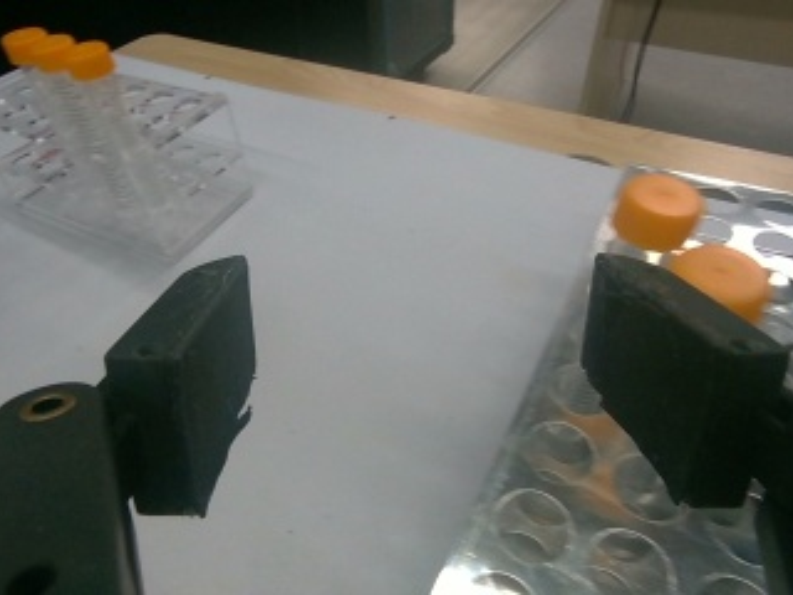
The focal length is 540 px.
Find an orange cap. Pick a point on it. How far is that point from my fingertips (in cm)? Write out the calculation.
Where the fingertips would meet: pixel (423, 328), depth ≈ 11.2 cm
Orange cap: pixel (657, 214), depth ≈ 13.5 cm
Ahead = object depth - fingertip depth = 13.5 - 11.2 = 2.3 cm
Right of the fingertips ≈ 6.1 cm
Down from the fingertips ≈ -2.7 cm
Distance = sqrt(ahead^2 + right^2 + down^2) = sqrt(2.3^2 + 6.1^2 + (-2.7)^2) = 7.1 cm
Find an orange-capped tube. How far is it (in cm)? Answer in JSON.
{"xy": [18, 40], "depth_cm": 26.5}
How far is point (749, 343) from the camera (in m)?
0.070
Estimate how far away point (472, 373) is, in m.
0.260
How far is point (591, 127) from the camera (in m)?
0.450
